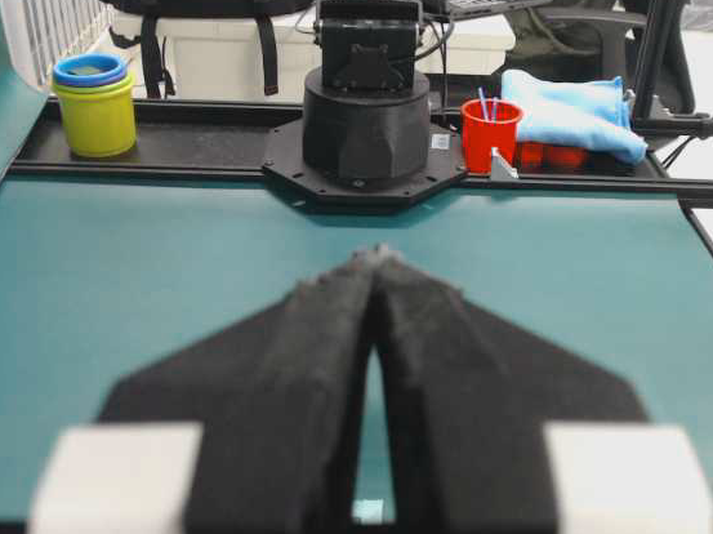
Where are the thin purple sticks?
The thin purple sticks are in the upright red cup.
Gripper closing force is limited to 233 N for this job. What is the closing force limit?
233 N
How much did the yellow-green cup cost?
Can't tell from the photo
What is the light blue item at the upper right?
Towel
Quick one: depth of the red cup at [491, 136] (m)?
0.611
